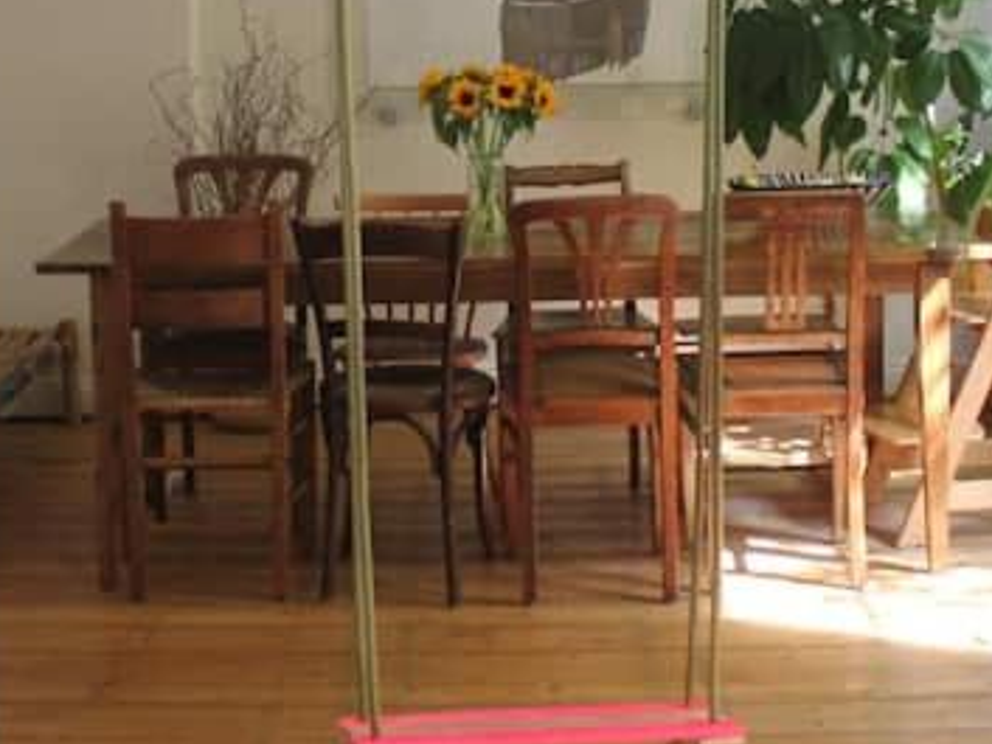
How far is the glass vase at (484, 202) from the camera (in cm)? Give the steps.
Opposite edges: (488, 136), (487, 255)
Physical size ≈ 28.1 cm
Size in the image = √((488 - 487)² + (255 - 136)²) = 119 px
Focal length ≈ 2160 px
Distance = focal length × physical size / size in the image = 2160 × 28.1 / 119 = 510.1 cm
